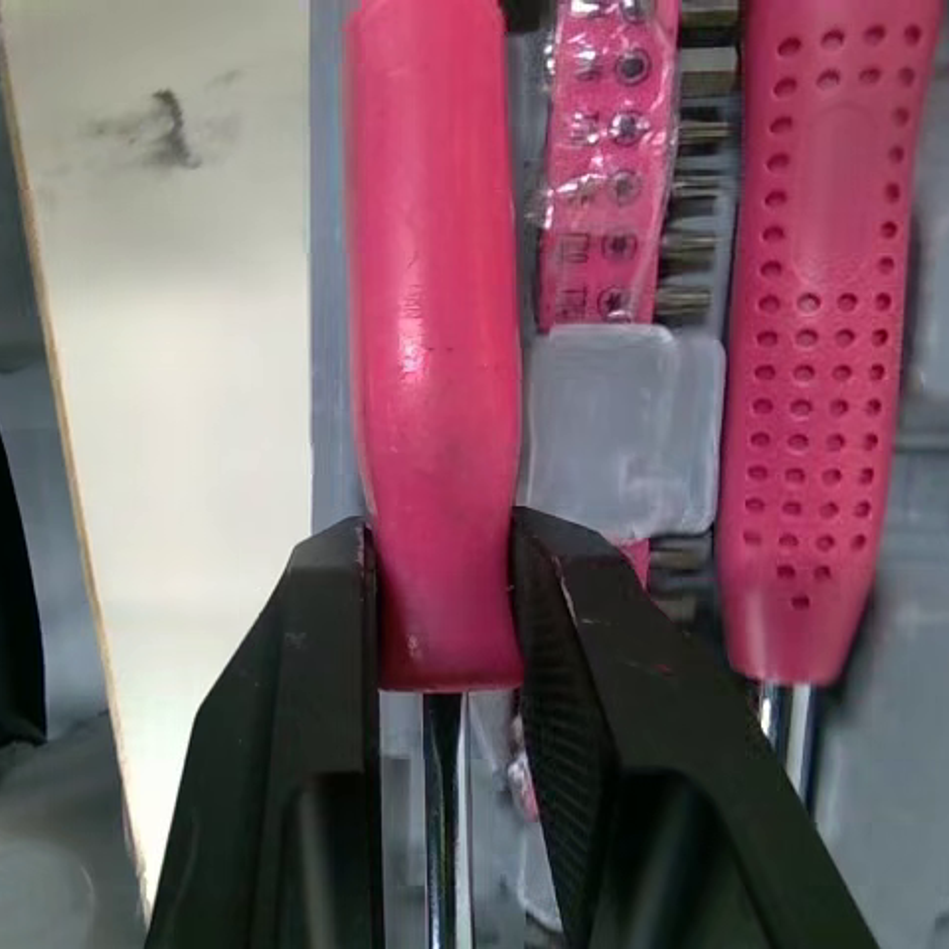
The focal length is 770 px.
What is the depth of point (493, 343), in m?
0.091
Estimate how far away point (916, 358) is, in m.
0.104
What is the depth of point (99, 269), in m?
0.142
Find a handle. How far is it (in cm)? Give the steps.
Location: (837, 74)
Endpoints: (729, 327), (900, 346)
Size in pixels = √((900 − 729)² + (346 − 327)²) = 172 px
Actual size ≈ 2.2 cm
Distance = focal length × actual size ÷ size in pixels = 770 × 2.2 ÷ 172 = 9.8 cm
